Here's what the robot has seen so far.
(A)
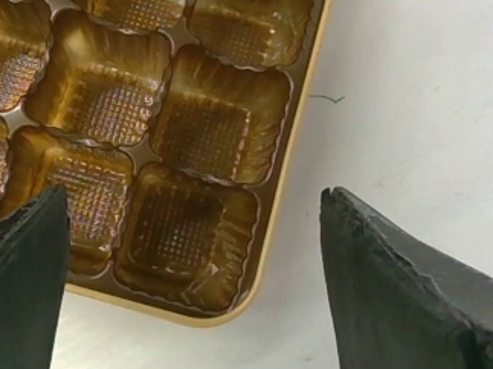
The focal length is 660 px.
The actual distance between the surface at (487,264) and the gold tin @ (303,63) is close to 0.120 m.
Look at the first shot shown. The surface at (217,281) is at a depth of 0.241 m.
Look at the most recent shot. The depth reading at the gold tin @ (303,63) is 0.225 m.
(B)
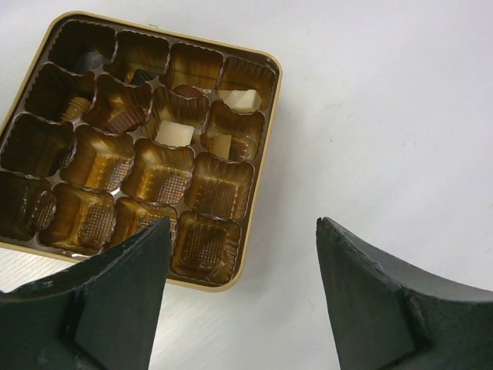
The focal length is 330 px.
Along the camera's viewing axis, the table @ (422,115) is 0.319 m out.
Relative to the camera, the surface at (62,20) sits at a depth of 0.252 m.
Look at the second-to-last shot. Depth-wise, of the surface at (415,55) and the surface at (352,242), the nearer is the surface at (352,242).
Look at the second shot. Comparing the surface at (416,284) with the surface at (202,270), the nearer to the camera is the surface at (416,284).
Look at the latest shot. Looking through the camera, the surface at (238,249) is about 0.220 m away.
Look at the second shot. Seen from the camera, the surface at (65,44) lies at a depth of 0.257 m.
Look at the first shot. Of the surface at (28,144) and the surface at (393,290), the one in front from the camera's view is the surface at (393,290).
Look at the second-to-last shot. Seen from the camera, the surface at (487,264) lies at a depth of 0.279 m.
